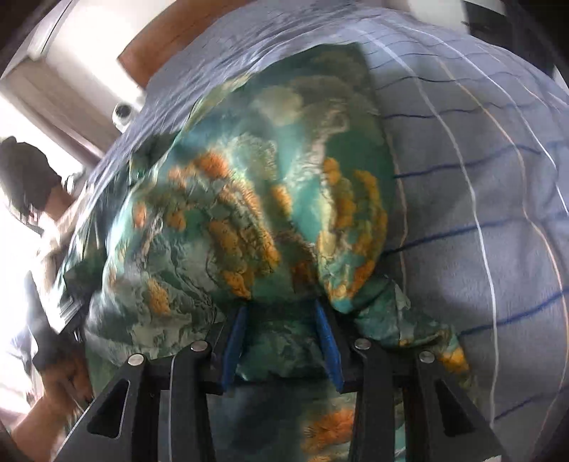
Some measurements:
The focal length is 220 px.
Camera-to-pixel x=197, y=328 range (cm)? Use a full sentence. Answer: The photo places pixel x=197, y=328 at a depth of 10.4 cm.
Camera-to-pixel x=401, y=79 range (cm)? Use a full sentence. Answer: The photo places pixel x=401, y=79 at a depth of 14.6 cm.
Camera-to-pixel x=262, y=395 range (cm)? Use a full sentence. Answer: The photo places pixel x=262, y=395 at a depth of 9.1 cm.
Camera-to-pixel x=267, y=281 range (cm)? Use a full sentence. Answer: The photo places pixel x=267, y=281 at a depth of 9.9 cm.
Camera-to-pixel x=408, y=325 range (cm)? Use a full sentence. Answer: The photo places pixel x=408, y=325 at a depth of 7.2 cm.
Camera-to-pixel x=433, y=133 range (cm)? Use a full sentence. Answer: The photo places pixel x=433, y=133 at a depth of 11.3 cm.
Let me know the depth of pixel x=183, y=207. Report lengths in cm. Use a full sentence. Answer: The camera is separated from pixel x=183, y=207 by 10.0 cm.
I'd like to know the distance between pixel x=183, y=207 and pixel x=408, y=325. Report lengths in cm. Use a full sentence. Answer: The distance of pixel x=183, y=207 from pixel x=408, y=325 is about 11.5 cm.
